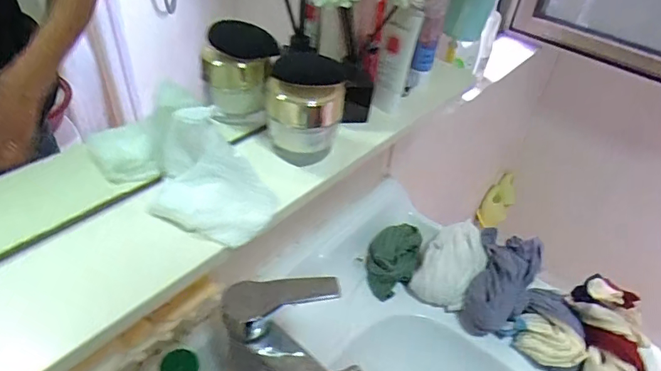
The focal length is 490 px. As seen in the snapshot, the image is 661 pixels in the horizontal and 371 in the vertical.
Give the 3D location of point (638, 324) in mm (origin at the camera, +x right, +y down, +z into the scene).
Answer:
(428, 194, 680)

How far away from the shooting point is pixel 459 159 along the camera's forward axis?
1.362 meters

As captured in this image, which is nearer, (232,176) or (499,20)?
(232,176)

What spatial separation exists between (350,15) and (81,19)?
1.899 ft

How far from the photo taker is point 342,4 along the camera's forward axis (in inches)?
17.02

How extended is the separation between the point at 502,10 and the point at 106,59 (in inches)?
56.95

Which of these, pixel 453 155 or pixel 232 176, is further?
pixel 453 155

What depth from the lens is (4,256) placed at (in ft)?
1.147

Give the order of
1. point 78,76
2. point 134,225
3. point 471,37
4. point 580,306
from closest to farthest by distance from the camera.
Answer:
point 134,225, point 580,306, point 471,37, point 78,76

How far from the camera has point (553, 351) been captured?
66.6 centimetres

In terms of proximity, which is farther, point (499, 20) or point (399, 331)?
point (499, 20)

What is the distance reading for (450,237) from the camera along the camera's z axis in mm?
764

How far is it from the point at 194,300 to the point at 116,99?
1.765 m

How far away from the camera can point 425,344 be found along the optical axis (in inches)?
28.87

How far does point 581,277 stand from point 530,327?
4.696 ft

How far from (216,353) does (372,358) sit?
0.809 ft

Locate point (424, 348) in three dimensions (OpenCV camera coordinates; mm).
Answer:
(142, 244, 733)

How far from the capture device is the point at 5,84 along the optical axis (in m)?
0.632

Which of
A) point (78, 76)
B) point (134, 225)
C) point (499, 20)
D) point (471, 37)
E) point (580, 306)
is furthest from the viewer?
point (78, 76)

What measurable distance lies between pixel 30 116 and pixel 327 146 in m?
0.469

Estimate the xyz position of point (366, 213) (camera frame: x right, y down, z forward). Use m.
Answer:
(0.059, 0.046, 0.798)

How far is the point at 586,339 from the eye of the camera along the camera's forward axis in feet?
2.201

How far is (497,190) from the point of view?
1.694 metres
